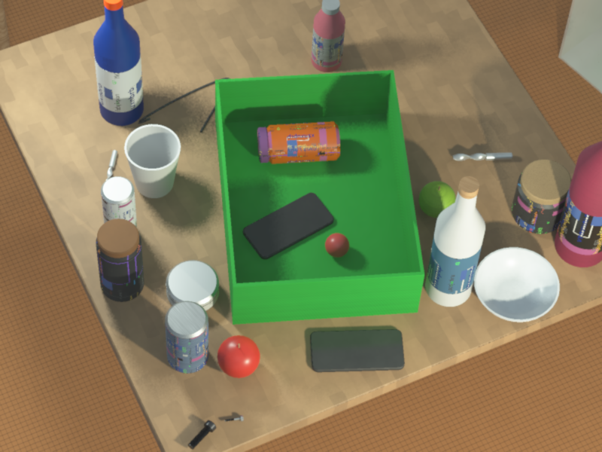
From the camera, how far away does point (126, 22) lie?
2.983 metres

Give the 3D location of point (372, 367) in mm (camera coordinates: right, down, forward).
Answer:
(112, 223, 2917)

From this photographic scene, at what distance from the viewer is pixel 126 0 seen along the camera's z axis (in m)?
4.242

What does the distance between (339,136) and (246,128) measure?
0.572 ft

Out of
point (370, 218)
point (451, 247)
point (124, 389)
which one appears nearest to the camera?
point (451, 247)

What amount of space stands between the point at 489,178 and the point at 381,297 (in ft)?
1.105

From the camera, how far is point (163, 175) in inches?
118.72

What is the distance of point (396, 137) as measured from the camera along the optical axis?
307.2 cm

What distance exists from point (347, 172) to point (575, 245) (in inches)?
16.05

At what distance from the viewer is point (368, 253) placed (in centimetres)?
303.6

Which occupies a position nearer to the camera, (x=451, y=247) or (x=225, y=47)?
(x=451, y=247)

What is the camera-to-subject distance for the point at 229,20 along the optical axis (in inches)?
129.48

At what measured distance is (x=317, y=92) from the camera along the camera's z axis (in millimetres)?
3117

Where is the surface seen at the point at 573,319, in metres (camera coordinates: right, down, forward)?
(0.567, 0.195, 3.833)

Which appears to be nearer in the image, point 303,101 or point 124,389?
point 303,101

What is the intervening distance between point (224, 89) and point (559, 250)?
0.617 m

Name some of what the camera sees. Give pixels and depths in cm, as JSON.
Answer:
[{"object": "can", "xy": [118, 200], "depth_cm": 291.8}]

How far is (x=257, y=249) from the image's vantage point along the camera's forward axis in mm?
3022
